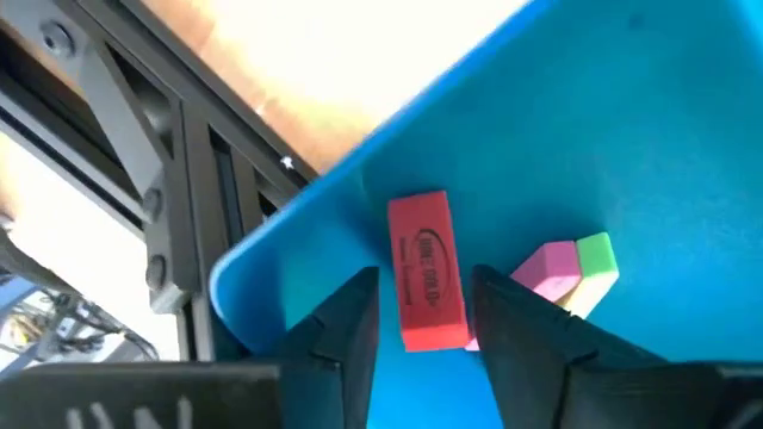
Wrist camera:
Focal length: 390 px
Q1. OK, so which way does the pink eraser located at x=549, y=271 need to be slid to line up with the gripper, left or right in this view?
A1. left

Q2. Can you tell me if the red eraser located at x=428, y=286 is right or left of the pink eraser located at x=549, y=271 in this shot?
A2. left

